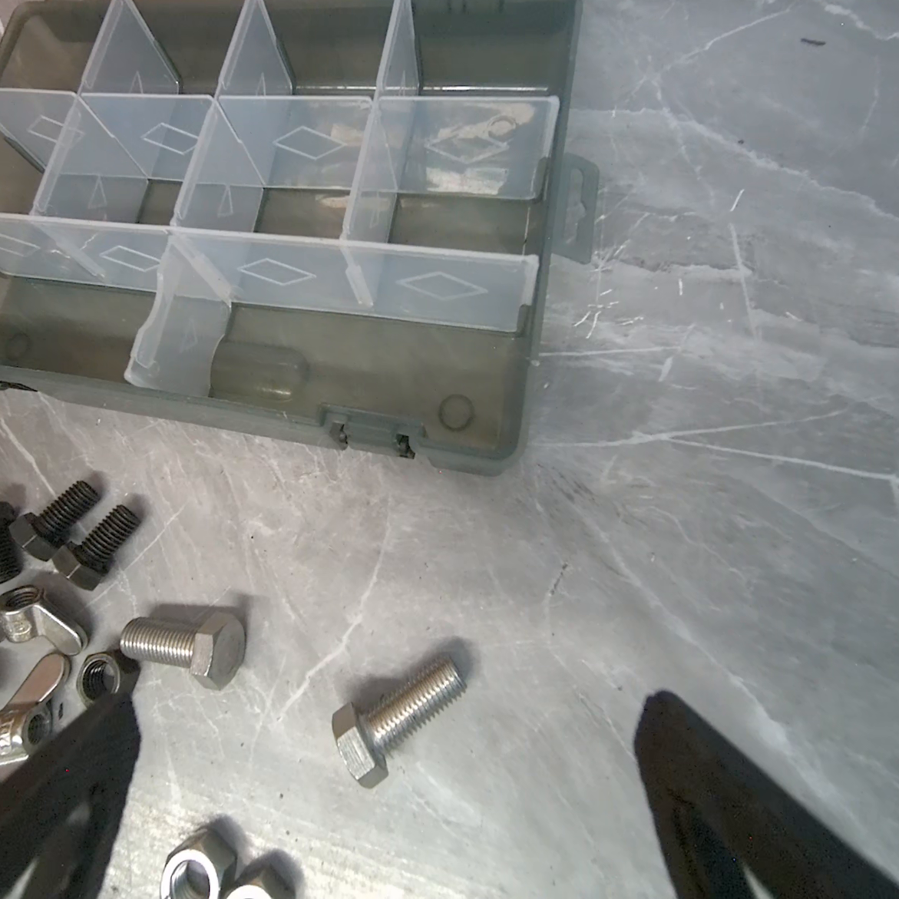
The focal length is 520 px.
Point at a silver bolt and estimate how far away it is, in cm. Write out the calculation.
Location: (399, 715)
Endpoints: (342, 757), (463, 677)
Apparent span = sqrt((463 - 342)^2 + (757 - 677)^2) = 145 px
Physical span: about 5.0 cm
Distance from the camera = focal length * physical span / apparent span = 520 * 5.0 / 145 = 17.9 cm
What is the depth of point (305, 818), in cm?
20.0
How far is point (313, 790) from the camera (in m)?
0.202
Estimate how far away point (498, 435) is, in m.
0.220
